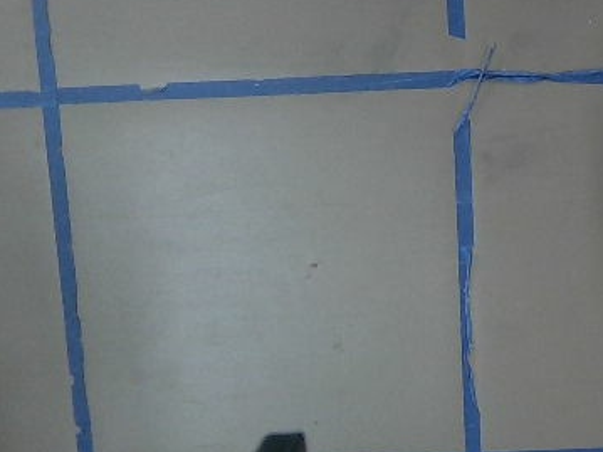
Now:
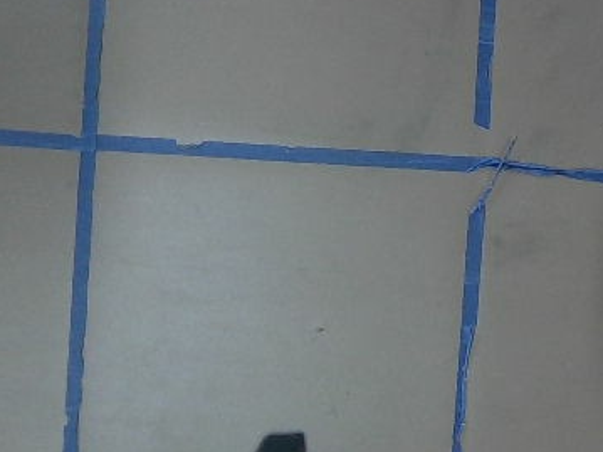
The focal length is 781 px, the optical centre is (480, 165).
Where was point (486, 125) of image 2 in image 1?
[461, 35]
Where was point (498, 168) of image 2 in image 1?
[479, 80]
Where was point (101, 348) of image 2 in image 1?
[95, 306]
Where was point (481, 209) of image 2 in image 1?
[465, 124]
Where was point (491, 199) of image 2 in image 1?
[475, 113]
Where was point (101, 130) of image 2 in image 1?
[60, 82]
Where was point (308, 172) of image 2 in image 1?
[280, 104]
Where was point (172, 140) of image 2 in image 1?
[135, 85]
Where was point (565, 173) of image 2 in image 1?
[550, 78]
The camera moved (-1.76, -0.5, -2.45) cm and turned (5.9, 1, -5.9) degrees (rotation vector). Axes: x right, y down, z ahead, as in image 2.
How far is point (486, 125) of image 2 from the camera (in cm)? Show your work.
Same point in image 1: (461, 35)
Lens distortion: small
Without the rotation = (461, 35) rotated by (-5.9, -1, 5.9) degrees = (457, 114)
Parallax in x = 457 − 486 = -29 px
Pixels from centre = 457 − 480 = -23 px
Depth = (focal length × move right − pixels from centre × move ahead) / parallax = (781 × (-1.76) − (-23) × (-2.45)) / (-29) = (-1374.56 − 56.35) / (-29) = -1430.91 / (-29) = 49.3 cm
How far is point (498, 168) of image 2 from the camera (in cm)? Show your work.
Same point in image 1: (479, 80)
Lens distortion: small
Without the rotation = (479, 80) rotated by (-5.9, -1, 5.9) degrees = (470, 160)
Parallax in x = 470 − 498 = -28 px
Pixels from centre = 470 − 480 = -10 px
Depth = (focal length × move right − pixels from centre × move ahead) / parallax = (781 × (-1.76) − (-10) × (-2.45)) / (-28) = (-1374.56 − 24.5) / (-28) = -1399.06 / (-28) = 50.0 cm
